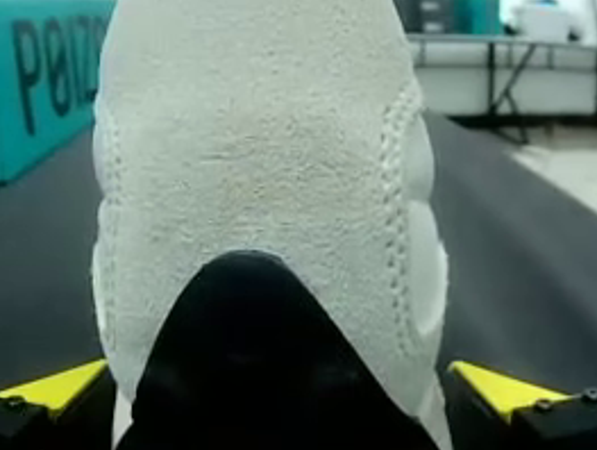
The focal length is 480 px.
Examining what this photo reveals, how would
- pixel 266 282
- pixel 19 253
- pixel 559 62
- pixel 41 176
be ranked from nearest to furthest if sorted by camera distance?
pixel 266 282
pixel 19 253
pixel 41 176
pixel 559 62

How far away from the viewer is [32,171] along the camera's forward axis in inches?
14.44

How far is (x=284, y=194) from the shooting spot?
72 millimetres

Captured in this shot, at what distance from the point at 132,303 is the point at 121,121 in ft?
0.098

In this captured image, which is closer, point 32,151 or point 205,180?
point 205,180

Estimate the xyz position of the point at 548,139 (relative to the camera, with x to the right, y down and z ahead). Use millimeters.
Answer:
(1778, -576, 3043)

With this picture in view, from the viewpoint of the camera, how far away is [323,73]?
0.071 metres

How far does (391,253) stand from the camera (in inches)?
2.92

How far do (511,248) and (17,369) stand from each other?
0.216 metres

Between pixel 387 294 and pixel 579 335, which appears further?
pixel 579 335

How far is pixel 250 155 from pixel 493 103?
3600mm

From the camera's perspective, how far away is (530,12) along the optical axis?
8.830ft

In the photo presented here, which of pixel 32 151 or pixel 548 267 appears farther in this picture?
pixel 32 151

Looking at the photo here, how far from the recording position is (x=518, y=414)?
0.238 ft

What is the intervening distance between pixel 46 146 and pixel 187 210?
1.325ft

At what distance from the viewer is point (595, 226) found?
0.743 feet

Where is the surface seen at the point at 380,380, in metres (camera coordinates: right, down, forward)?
(0.013, 0.026, 0.075)

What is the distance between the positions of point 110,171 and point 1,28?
352mm

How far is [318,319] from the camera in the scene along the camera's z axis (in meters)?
0.071

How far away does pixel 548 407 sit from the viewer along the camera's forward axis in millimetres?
73

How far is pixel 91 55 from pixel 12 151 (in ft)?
0.717

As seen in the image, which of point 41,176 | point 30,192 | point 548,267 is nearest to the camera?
point 548,267

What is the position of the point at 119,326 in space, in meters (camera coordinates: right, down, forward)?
(-0.030, 0.018, 0.077)
